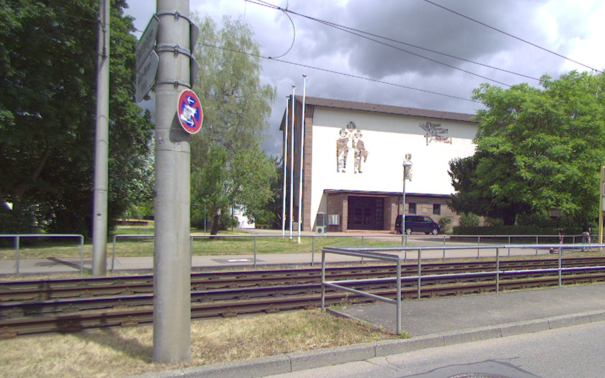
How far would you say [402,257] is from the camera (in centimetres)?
1681

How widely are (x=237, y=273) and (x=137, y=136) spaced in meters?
12.8

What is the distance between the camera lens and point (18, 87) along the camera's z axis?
14.2 meters

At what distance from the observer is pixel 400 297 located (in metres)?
8.52

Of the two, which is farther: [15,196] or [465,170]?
[465,170]

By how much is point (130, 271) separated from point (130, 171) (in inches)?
358

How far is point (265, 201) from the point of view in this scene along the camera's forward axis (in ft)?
187

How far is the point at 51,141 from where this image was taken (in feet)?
55.1

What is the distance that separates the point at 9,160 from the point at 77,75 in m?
17.1

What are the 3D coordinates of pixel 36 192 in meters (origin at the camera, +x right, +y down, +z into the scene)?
(-10.85, 0.17, 19.70)

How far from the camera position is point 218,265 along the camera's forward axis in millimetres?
13600

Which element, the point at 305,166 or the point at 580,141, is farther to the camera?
the point at 305,166

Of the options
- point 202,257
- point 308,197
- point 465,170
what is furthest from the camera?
point 308,197

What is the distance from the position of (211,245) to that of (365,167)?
38.5 metres

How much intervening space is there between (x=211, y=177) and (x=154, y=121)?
37.6ft

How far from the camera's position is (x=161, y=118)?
3247 cm

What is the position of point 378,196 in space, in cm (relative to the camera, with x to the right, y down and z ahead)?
(853, 86, 5018)

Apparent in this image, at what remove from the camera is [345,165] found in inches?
2132

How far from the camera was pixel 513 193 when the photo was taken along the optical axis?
25791 millimetres

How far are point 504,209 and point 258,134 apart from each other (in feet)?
64.4

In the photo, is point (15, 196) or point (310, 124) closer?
point (15, 196)

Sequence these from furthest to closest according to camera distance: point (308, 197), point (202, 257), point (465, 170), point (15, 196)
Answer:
point (308, 197) → point (465, 170) → point (15, 196) → point (202, 257)

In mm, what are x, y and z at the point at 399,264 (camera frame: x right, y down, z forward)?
(3268, 2429, 14818)
